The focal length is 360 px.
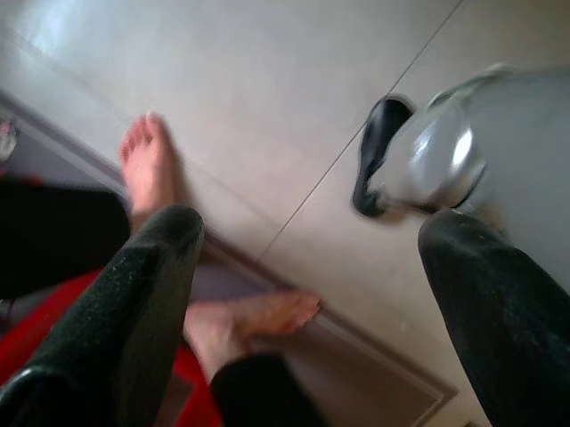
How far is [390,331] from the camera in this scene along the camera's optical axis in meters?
0.657

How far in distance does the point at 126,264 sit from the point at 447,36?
0.589m

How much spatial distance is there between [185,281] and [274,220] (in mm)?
534

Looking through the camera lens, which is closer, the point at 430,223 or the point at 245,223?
the point at 430,223

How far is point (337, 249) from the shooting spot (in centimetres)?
62.7

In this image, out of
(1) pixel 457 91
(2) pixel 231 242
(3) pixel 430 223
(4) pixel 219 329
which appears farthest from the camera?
(2) pixel 231 242

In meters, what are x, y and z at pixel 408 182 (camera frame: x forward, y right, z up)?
(0.272, 0.091, 0.023)

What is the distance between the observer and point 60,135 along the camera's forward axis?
62.7cm

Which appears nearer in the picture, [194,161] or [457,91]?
[457,91]

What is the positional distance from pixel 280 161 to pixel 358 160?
12.8 centimetres

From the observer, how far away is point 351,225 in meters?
0.615

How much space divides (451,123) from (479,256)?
0.578 feet

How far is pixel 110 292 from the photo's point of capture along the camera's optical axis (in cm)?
6.2

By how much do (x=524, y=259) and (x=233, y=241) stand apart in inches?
23.15

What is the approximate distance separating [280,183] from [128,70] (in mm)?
302

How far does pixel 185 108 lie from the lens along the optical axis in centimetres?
58.9

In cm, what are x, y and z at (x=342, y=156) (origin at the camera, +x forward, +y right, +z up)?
(58.7, 8.9, 9.2)

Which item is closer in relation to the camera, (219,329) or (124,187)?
(219,329)

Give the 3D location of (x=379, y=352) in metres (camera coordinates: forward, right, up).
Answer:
(0.669, 0.171, -0.259)

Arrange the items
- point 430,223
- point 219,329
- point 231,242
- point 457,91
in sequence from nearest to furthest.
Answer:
1. point 430,223
2. point 457,91
3. point 219,329
4. point 231,242

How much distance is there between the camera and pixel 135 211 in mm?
609

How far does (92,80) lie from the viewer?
0.584m

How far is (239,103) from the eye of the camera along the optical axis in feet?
1.898
